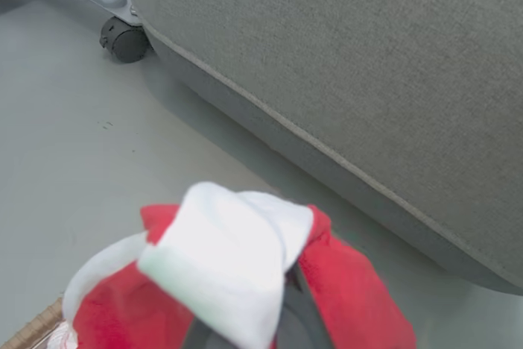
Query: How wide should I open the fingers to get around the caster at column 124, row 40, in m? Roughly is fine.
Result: 0.06
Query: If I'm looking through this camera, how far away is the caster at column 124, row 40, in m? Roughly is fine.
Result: 0.49
